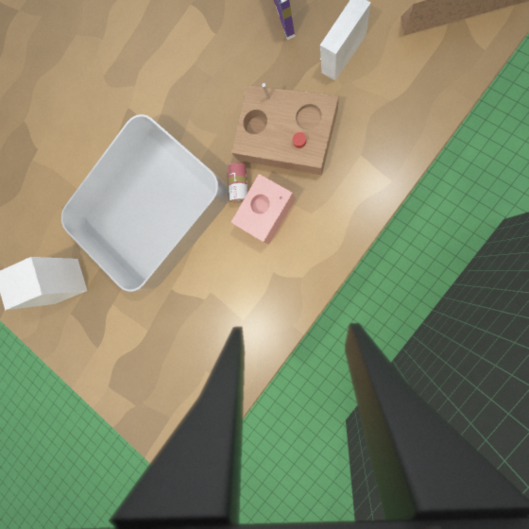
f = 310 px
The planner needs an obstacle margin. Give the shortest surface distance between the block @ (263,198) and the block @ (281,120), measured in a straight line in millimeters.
23

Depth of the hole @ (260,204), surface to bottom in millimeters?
14

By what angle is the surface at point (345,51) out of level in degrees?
90

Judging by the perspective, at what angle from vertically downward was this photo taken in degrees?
12

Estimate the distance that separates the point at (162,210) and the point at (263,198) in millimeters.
163

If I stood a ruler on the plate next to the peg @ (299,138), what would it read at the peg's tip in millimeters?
9

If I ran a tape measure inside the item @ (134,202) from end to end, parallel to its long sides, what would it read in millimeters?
201

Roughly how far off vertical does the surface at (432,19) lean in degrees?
0

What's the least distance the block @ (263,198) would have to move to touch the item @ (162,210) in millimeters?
34

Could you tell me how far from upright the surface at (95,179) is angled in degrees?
0

